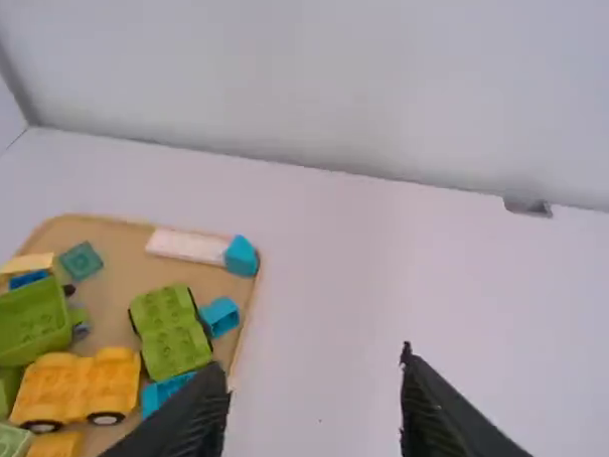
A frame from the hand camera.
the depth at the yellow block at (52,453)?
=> The yellow block at (52,453) appears at a camera distance of 29.9 cm.
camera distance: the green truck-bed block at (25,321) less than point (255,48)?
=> yes
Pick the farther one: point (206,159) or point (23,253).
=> Comparing how far point (206,159) and point (23,253) are from the camera, the farther is point (206,159).
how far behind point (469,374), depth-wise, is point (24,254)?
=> The distance from the camera to point (24,254) exceeds that to point (469,374) by 5.8 cm.
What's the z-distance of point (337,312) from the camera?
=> The camera is separated from point (337,312) by 42.2 cm.
